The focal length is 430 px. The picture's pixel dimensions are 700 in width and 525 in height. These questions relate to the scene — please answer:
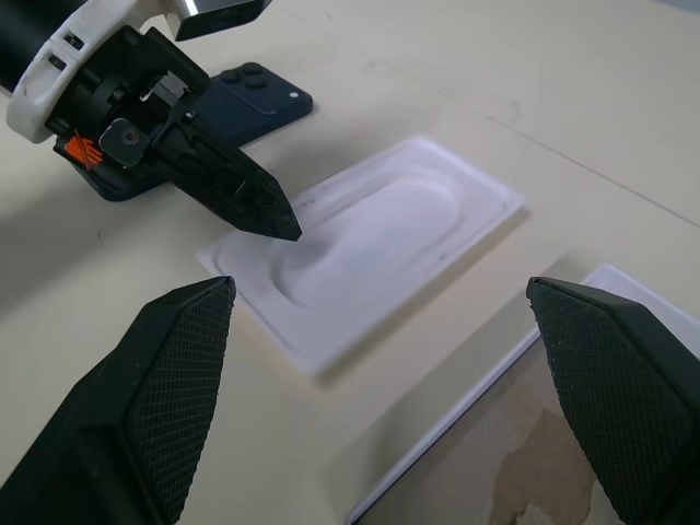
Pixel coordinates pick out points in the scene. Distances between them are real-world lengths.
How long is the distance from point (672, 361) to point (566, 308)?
2.4 cm

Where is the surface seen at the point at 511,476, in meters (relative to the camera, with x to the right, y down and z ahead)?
(0.061, 0.078, 0.155)

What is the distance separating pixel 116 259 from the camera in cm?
22.0

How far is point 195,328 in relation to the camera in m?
0.078

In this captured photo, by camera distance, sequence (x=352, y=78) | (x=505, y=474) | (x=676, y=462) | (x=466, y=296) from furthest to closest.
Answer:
(x=352, y=78) → (x=466, y=296) → (x=505, y=474) → (x=676, y=462)

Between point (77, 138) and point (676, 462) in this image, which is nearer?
point (676, 462)

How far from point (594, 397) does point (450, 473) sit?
97 millimetres

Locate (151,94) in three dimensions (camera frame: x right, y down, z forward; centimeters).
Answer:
(-7.5, -6.6, 16.7)

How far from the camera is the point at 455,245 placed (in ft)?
0.760

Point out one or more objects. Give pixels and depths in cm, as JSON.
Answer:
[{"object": "white insert", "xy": [384, 235], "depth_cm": 23.5}, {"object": "phone", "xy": [236, 104], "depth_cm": 30.3}]

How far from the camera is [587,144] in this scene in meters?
0.297

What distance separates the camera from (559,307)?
3.51 inches

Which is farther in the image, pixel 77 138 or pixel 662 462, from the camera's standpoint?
pixel 77 138

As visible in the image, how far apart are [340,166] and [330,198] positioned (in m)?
0.032

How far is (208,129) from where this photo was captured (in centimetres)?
18.4

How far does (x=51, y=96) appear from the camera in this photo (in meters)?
0.146

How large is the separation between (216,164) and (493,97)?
0.244 meters

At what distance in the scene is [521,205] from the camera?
0.830ft
